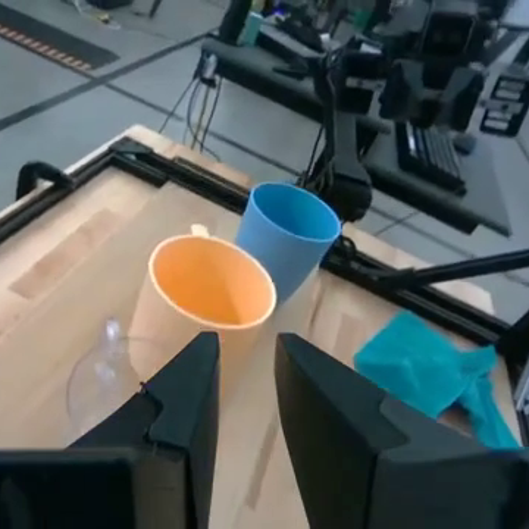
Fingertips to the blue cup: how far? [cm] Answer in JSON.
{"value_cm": 33.1}
